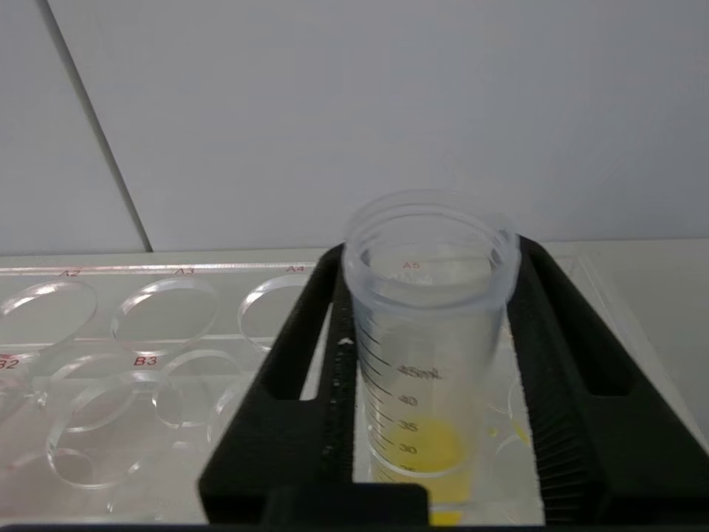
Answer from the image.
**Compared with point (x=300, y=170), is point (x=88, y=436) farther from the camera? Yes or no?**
no

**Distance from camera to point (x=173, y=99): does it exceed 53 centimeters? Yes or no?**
no

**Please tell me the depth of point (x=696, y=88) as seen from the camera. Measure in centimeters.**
Maybe 21.6 centimeters.

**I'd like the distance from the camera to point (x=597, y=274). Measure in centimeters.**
It's about 25.0 centimeters away.

